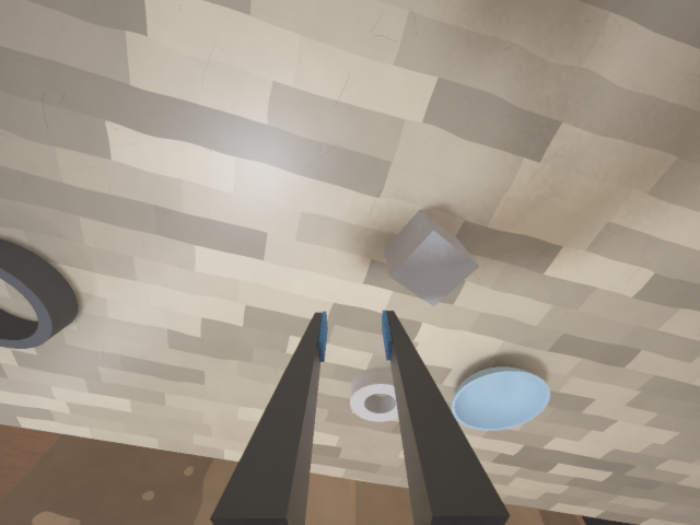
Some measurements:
**Question:** From this vantage point, how far off is the point at <455, 248> (millimeters)? Leave out the unit.
**Answer:** 165

**Question:** Of the two, the block seen at <428, 259> and the point at <564, 435>, which one is farther back?
**Answer:** point at <564, 435>

**Question:** Could you estimate how far the bowl seen at <500, 398> is from the camera (millimeters)? Leave out the unit.
**Answer:** 287

**Question:** Give me the depth of the point at <139, 428>. Use millimeters. Leave out the unit.
**Answer:** 335

